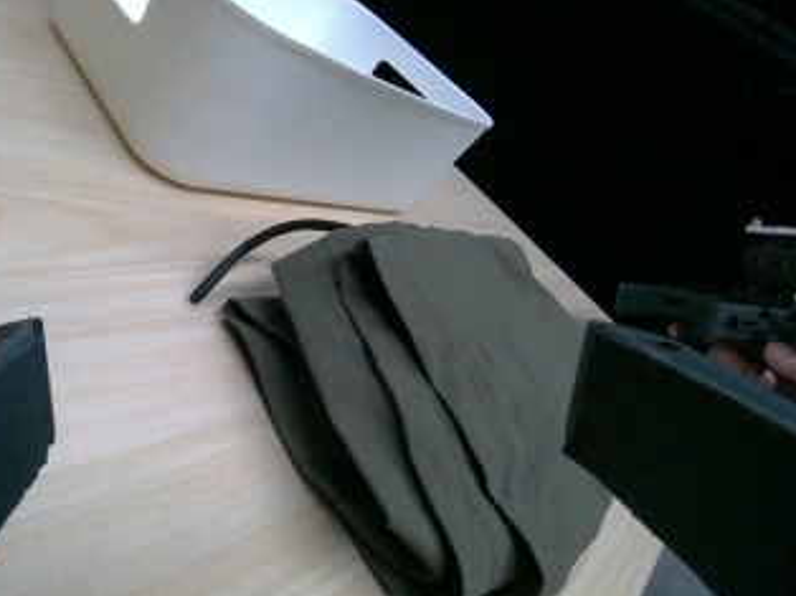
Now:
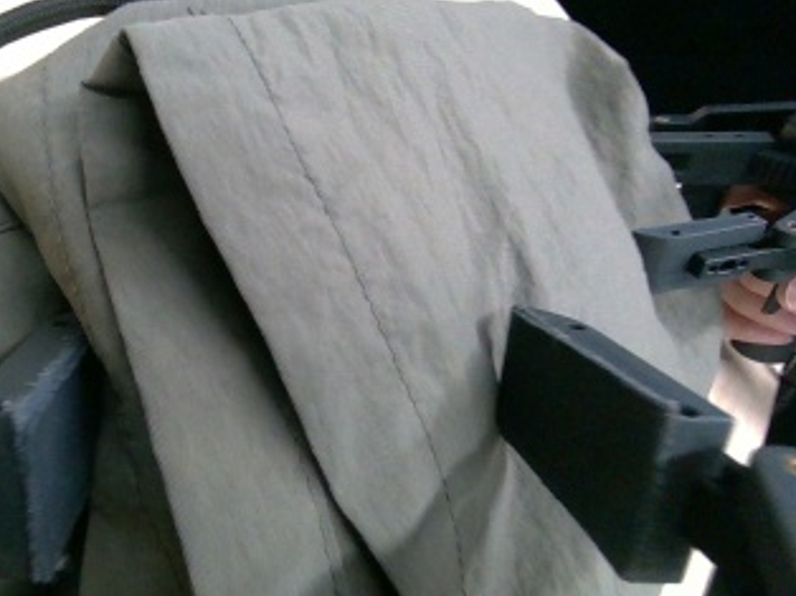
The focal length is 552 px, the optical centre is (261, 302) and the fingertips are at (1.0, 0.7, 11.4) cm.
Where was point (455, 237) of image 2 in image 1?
[466, 312]
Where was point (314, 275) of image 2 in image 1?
[421, 316]
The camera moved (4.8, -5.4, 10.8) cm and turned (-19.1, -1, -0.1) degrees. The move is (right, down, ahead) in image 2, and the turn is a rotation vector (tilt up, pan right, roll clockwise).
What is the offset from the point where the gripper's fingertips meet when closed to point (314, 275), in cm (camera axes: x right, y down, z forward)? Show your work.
Same point in image 1: (421, 316)
Lens distortion: small
With the camera's turn undone = (421, 316) rotated by (19.1, 1, 0.1) degrees = (440, 126)
Shift in y = 126 - 275 = -149 px
Pixels from centre = 126 - 302 = -176 px
Depth = (focal length * move down - pixels from centre * move ahead) / shift = (552 * (-5.4) - (-176) * 10.8) / (-149) = (-2980.8 - (-1900.8)) / (-149) = -1080 / (-149) = 7.2 cm
Right of the camera = (x - centre x) * depth / focal length = (314 - 261) * 7.2 / 552 = 0.7 cm
Down from the camera = (y - centre y) * depth / focal length = (275 - 302) * 7.2 / 552 = -0.4 cm
Offset = (right, down, depth) - fingertips = (0.7, -0.4, 7.2) - (1.0, 0.7, 11.4) = (-0.3, -1.1, -4.2) cm
Would the fingertips close on that exact spot? no
